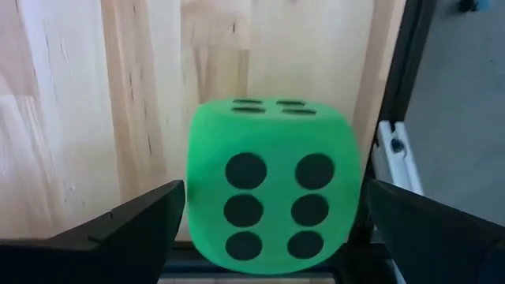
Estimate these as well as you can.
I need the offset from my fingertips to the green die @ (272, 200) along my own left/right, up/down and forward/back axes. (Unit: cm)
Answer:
Left 0.2 cm, down 0.4 cm, back 0.2 cm
